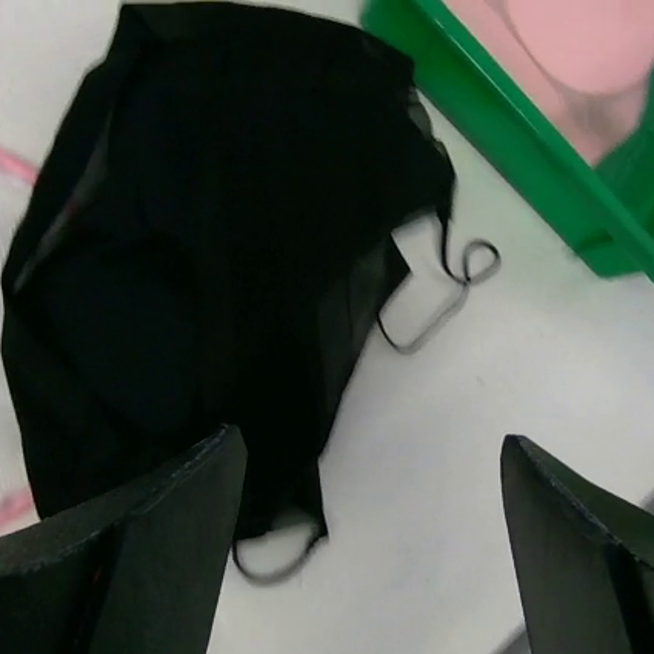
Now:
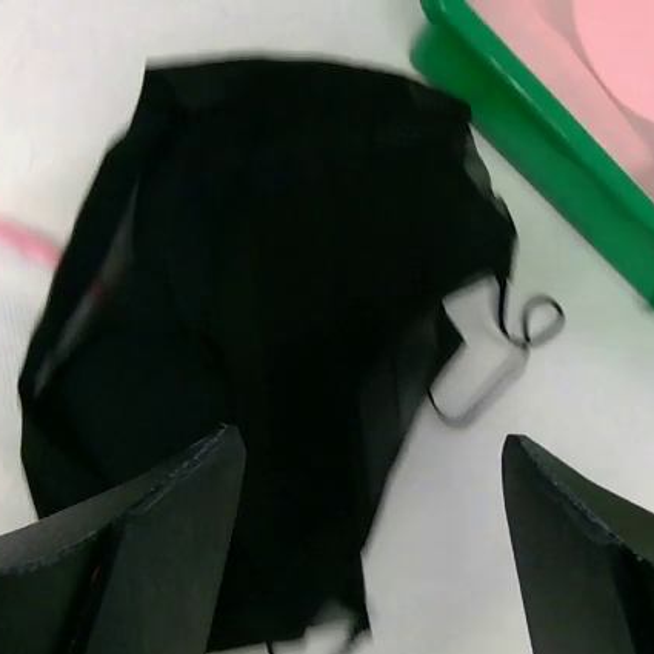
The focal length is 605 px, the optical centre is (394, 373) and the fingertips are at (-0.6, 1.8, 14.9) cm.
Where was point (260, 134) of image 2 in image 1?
[226, 67]
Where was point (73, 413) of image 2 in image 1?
[50, 308]
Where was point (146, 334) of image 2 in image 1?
[120, 245]
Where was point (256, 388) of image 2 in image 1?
[222, 302]
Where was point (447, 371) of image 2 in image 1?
[395, 300]
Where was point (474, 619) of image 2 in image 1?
[423, 530]
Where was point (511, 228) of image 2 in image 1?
[451, 170]
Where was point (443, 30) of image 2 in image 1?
out of view
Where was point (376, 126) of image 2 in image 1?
[331, 68]
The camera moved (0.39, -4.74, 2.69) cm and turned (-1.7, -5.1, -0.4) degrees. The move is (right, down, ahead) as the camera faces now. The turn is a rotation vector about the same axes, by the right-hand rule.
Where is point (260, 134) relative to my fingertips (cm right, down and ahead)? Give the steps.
In image 1: (226, 67)
Lens distortion: small
Without the rotation = (226, 67) rotated by (1.7, 5.1, 0.4) degrees = (283, 50)
Disparity in y = 50 - 134 = -84 px
Pixels from centre = 50 - 373 = -323 px
Depth = (focal length * move down - pixels from centre * move ahead) / disparity = (605 * (-4.74) - (-323) * 2.69) / (-84) = (-2867.7 - (-868.87)) / (-84) = -1998.83 / (-84) = 23.8 cm
Right of the camera = (x - centre x) * depth / focal length = (260 - 394) * 23.8 / 605 = -5.3 cm
Down from the camera = (y - centre y) * depth / focal length = (134 - 373) * 23.8 / 605 = -9.4 cm
From the fingertips = (right, down, depth) - fingertips = (-5.3, -9.4, 23.8) - (-0.6, 1.8, 14.9) = (-4.7, -11.2, 8.9) cm
If I closed now, would that point be between the fingertips? no
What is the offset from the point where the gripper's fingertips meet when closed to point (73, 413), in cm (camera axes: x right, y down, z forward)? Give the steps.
In image 1: (50, 308)
Lens distortion: small
Without the rotation = (50, 308) rotated by (1.7, 5.1, 0.4) degrees = (117, 291)
Disparity in y = 291 - 413 = -122 px
Pixels from centre = 291 - 373 = -82 px
Depth = (focal length * move down - pixels from centre * move ahead) / disparity = (605 * (-4.74) - (-82) * 2.69) / (-122) = (-2867.7 - (-220.58)) / (-122) = -2647.12 / (-122) = 21.7 cm
Right of the camera ≈ -11.7 cm
Down from the camera ≈ 1.4 cm
From the fingertips = (right, down, depth) - fingertips = (-11.7, 1.4, 21.7) - (-0.6, 1.8, 14.9) = (-11.1, -0.4, 6.8) cm
If I closed now, would that point be between the fingertips? no
